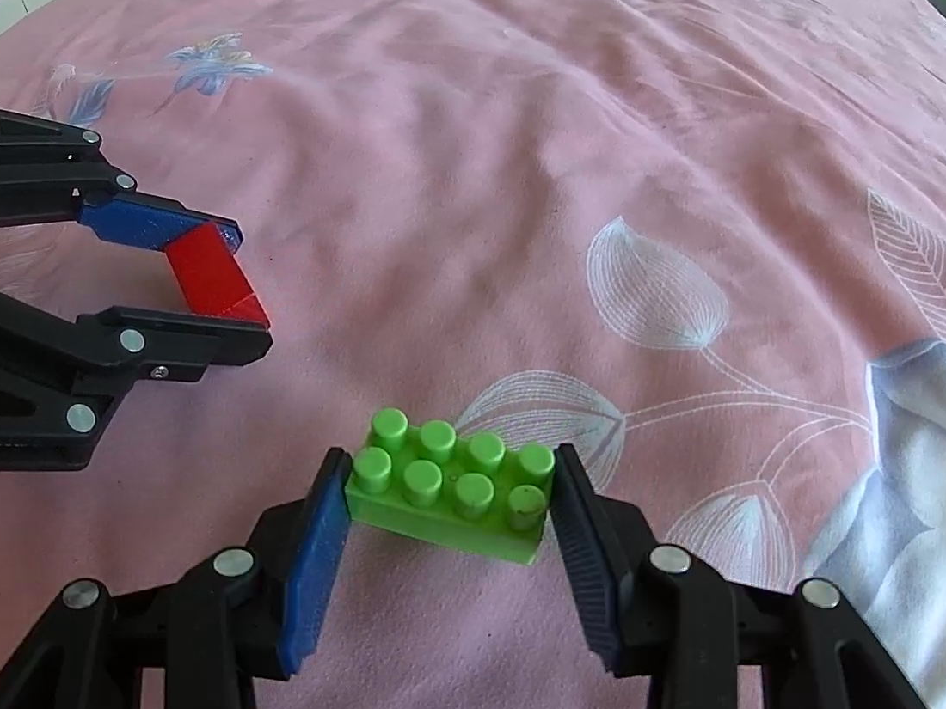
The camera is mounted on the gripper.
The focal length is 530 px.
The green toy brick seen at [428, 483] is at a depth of 0.10 meters.
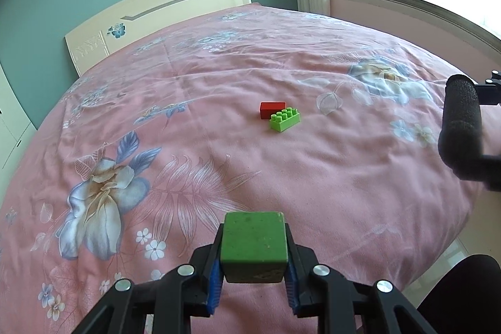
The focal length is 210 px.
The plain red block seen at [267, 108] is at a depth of 0.31 meters.
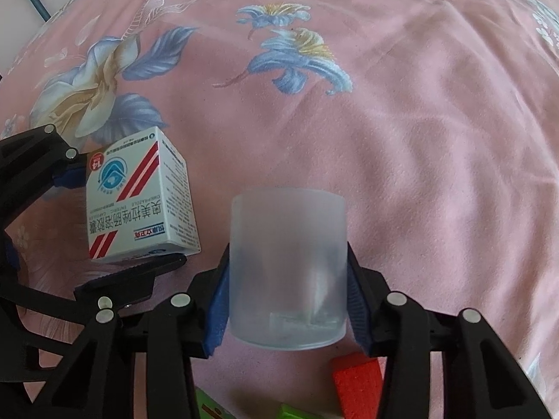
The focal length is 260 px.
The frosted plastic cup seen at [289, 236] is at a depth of 0.08 meters.
